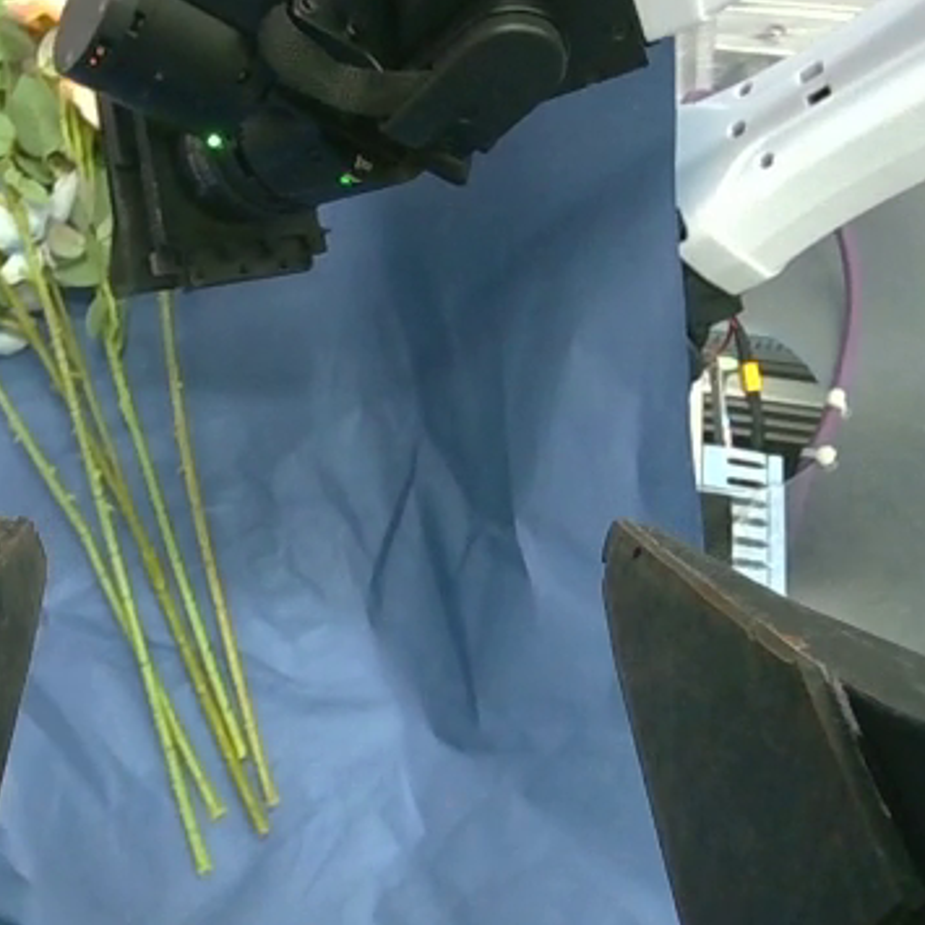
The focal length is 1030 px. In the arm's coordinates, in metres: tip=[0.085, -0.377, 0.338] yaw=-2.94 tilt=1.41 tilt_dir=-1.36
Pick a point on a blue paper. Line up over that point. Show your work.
Blue paper: at (431, 418)
Where the gripper would land: (382, 851)
Error right in the image ≈ 0.029 m
Error up in the image ≈ 0.180 m
Image right, in the arm's axes = (cos(yaw), sin(yaw)) = (cos(-2.94), sin(-2.94)) = (-0.980, -0.200)
Image up, in the arm's axes = (-sin(yaw), cos(yaw)) = (0.200, -0.980)
Move = error right × image right + error up × image up = 0.029 × (-0.980, -0.200) + 0.180 × (0.200, -0.980) = (0.008, -0.182) m
New position = tip + move = (0.085, -0.377) + (0.008, -0.182) = (0.093, -0.559) m
Distance to move = √(0.008² + (-0.182)²) = 0.182 m
Lined up before moving (within 0.02 m)? 0.182 ≥ 0.02, so no
